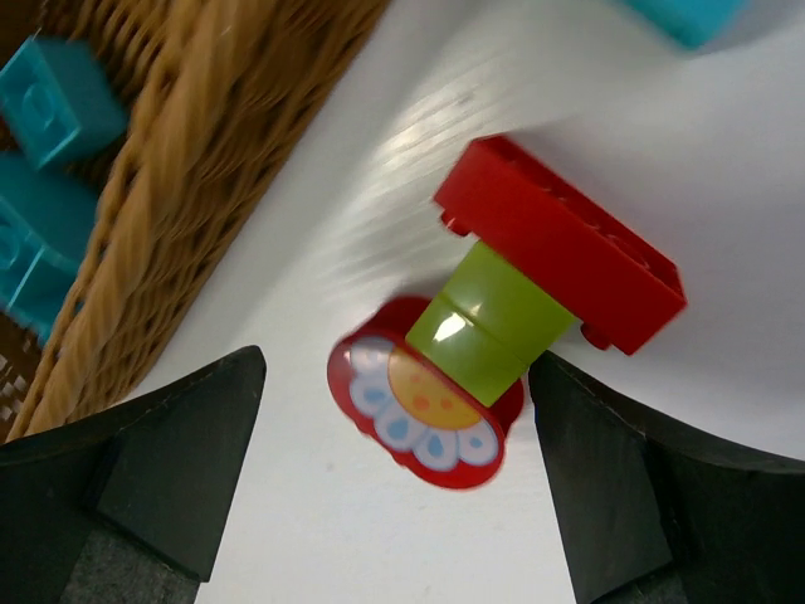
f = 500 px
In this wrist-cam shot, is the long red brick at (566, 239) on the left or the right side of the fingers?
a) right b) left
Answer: a)
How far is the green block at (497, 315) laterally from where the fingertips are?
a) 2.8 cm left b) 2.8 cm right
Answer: b)
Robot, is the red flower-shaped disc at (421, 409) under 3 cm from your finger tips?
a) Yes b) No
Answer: a)
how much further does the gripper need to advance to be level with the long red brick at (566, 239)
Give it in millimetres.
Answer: 5 mm
